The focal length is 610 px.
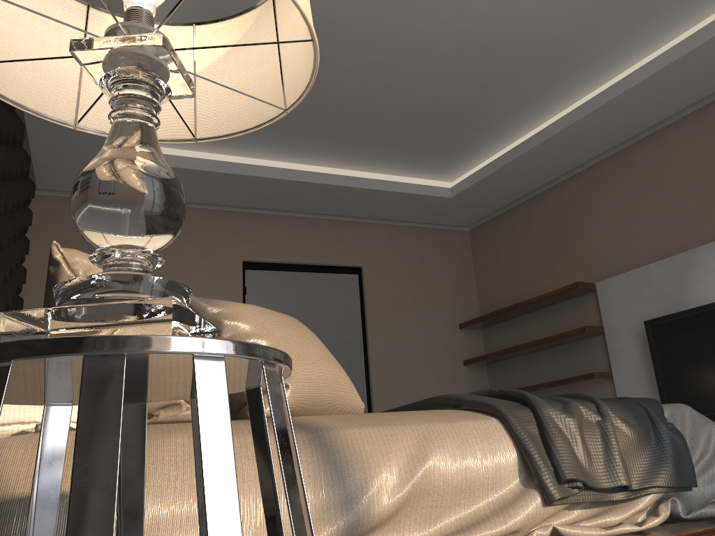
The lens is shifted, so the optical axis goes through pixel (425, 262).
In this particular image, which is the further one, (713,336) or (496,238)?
(496,238)

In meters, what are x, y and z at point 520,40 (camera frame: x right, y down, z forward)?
(0.54, -1.26, 3.49)

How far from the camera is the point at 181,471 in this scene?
112 centimetres

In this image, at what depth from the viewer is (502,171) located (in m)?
4.67

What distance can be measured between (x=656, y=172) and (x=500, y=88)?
127cm

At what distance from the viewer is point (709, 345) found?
364cm

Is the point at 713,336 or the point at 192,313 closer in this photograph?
the point at 192,313

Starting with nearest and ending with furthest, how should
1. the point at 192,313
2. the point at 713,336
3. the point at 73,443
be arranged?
the point at 192,313
the point at 73,443
the point at 713,336

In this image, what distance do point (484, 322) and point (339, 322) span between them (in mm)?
1229

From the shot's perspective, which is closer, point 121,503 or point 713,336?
point 121,503

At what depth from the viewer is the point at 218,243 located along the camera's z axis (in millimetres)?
4729

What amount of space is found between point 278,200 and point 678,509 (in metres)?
3.84

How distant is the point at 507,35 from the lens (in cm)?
343

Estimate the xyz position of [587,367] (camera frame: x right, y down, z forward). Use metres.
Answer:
(1.21, 0.78, 4.56)

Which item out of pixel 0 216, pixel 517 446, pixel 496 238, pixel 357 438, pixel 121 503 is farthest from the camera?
pixel 496 238

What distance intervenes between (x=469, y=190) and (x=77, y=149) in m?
2.76

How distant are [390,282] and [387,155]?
1.18m

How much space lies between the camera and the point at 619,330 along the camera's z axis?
170 inches

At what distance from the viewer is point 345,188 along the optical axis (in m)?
4.68

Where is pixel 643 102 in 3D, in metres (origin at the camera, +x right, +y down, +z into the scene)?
(1.39, -1.02, 3.91)

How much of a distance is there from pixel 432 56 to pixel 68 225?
9.22 feet

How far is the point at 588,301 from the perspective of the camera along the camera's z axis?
15.1ft

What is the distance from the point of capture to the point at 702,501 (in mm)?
1625
